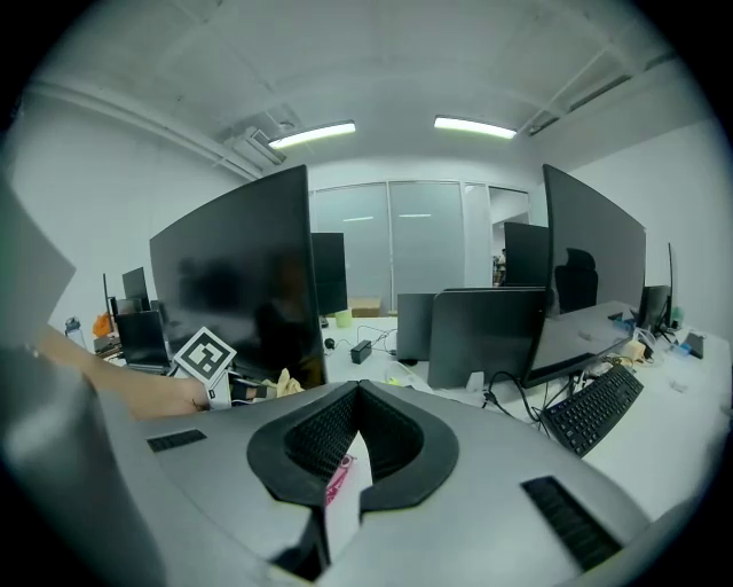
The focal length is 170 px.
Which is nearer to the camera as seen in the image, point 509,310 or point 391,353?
point 509,310

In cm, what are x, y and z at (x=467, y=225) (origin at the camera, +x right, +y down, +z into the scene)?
(163.9, -109.6, 241.8)

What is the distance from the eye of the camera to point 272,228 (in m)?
0.232

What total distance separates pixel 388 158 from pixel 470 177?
136.5cm

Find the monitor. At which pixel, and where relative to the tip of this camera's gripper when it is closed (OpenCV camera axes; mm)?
(236,280), offset (-221, -77, 159)

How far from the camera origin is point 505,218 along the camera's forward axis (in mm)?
2317

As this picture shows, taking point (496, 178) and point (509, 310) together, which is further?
point (496, 178)

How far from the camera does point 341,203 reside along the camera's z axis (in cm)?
258.4

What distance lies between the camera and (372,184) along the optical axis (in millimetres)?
2473

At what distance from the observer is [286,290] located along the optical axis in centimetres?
25.0

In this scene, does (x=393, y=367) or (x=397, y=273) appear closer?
(x=393, y=367)

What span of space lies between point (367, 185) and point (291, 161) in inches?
58.93

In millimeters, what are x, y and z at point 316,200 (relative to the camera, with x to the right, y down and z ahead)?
(-805, -1562, 2614)

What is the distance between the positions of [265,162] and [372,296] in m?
3.072

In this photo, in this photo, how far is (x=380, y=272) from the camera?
271.7cm

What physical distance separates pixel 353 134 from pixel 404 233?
1.943m

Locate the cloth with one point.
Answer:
(280, 384)

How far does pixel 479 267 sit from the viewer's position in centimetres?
251.0

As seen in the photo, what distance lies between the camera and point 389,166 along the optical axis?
238.1cm
